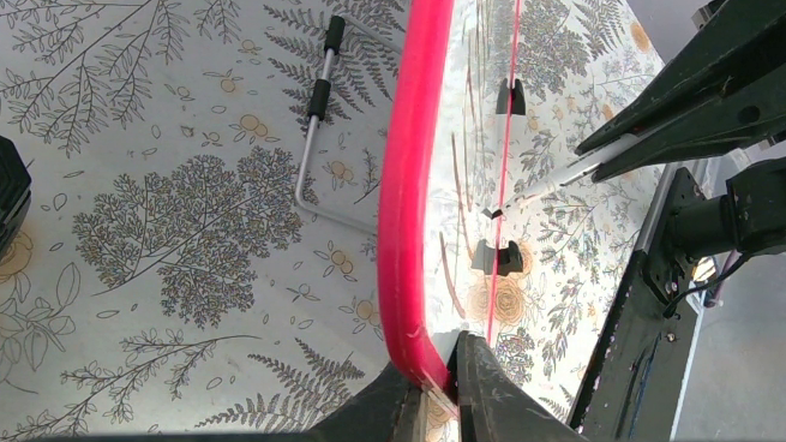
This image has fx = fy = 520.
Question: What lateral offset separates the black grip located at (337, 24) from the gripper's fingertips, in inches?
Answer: My estimate is 3.1 in to the left.

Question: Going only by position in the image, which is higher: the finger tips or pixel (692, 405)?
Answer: In the image, the finger tips appear higher than pixel (692, 405).

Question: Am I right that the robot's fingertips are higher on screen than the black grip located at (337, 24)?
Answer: No.

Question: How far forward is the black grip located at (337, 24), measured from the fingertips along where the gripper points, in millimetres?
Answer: 281 mm from the fingertips.

